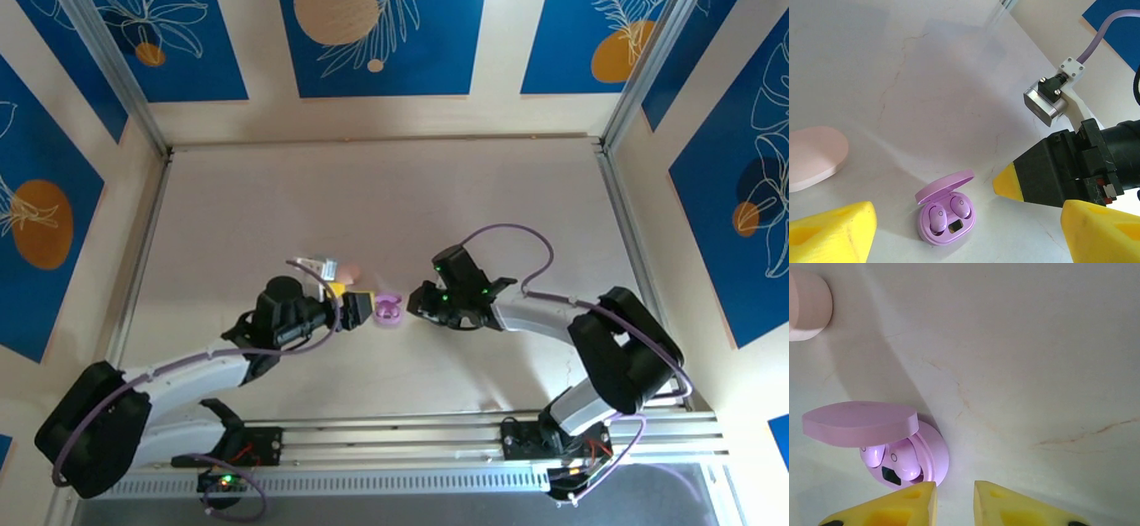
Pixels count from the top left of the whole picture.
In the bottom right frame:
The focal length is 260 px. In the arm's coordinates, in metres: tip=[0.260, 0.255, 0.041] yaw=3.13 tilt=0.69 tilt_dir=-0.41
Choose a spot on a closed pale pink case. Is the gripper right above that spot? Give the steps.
Closed pale pink case: pixel (797, 302)
Spot straight below the gripper: (996, 464)
Gap right in the image ≈ -0.123 m
Gap up in the image ≈ 0.078 m
Image right, in the arm's axes = (cos(yaw), sin(yaw)) = (cos(3.13), sin(3.13)) = (-1.000, 0.012)
Image up, in the arm's axes = (-sin(yaw), cos(yaw)) = (-0.012, -1.000)
Move = gap right × image right + gap up × image up = -0.123 × (-1.000, 0.012) + 0.078 × (-0.012, -1.000) = (0.122, -0.079) m
Target = tip + move = (0.260, 0.255) + (0.122, -0.079) = (0.382, 0.176) m
Distance to move = √(0.122² + (-0.079)²) = 0.145 m
Lined up (within 0.02 m)? 0.145 ≥ 0.02, so no
